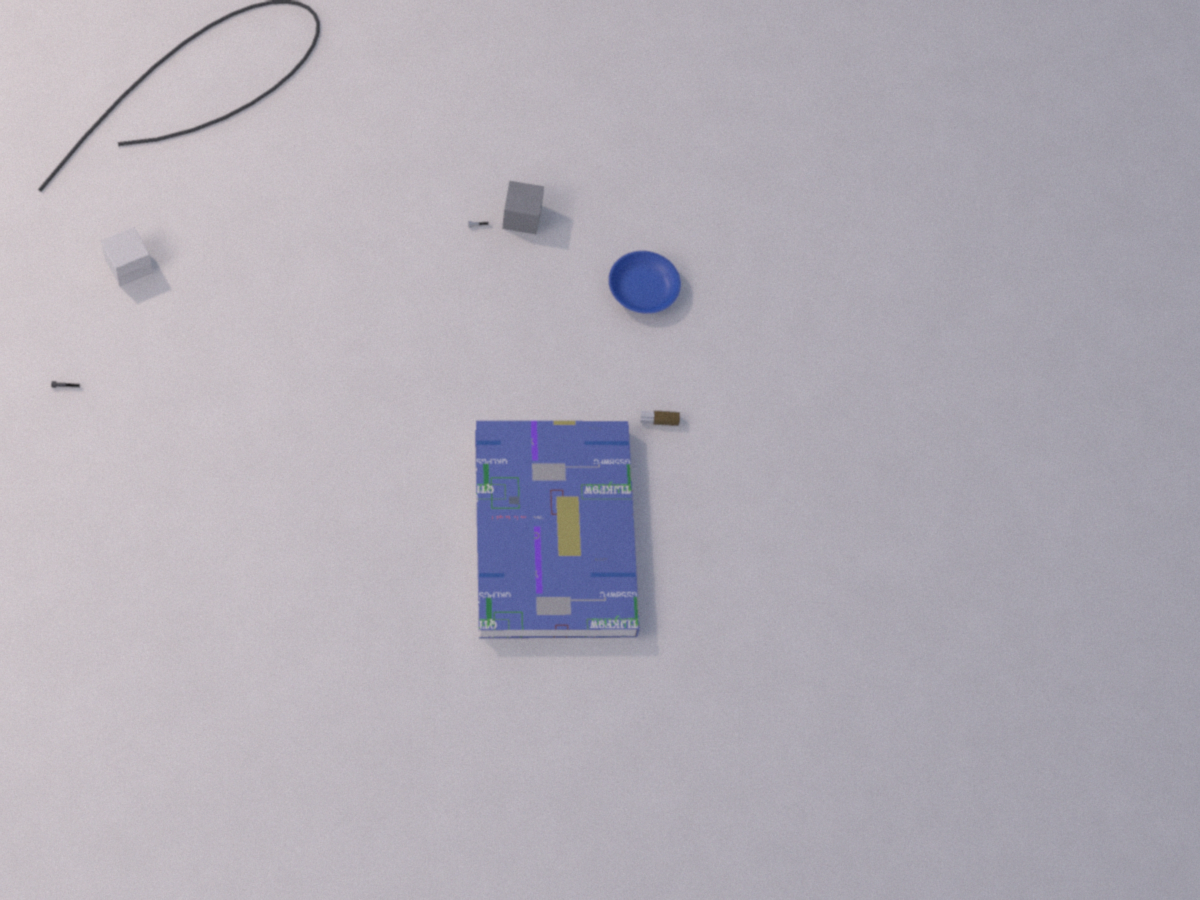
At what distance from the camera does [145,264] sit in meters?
2.488

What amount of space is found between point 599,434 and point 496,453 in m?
0.117

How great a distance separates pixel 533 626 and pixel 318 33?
81.3cm

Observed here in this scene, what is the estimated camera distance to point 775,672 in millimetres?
2366

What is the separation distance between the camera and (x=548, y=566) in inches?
93.28

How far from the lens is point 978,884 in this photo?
7.488 feet

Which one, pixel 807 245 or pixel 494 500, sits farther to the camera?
pixel 807 245

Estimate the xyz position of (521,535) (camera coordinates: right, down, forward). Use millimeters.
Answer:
(-85, 92, 2382)

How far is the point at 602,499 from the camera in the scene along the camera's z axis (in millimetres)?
2410

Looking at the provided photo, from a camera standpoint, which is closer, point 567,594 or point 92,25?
point 567,594

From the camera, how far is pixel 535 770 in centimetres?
229.3

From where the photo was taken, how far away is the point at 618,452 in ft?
7.997

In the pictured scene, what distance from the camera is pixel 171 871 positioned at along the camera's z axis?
2.211m

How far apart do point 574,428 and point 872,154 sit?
540 millimetres

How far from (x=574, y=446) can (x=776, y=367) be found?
0.265 m

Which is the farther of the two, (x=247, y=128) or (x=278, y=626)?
(x=247, y=128)

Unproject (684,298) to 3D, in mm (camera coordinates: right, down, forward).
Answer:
(98, -175, 2561)
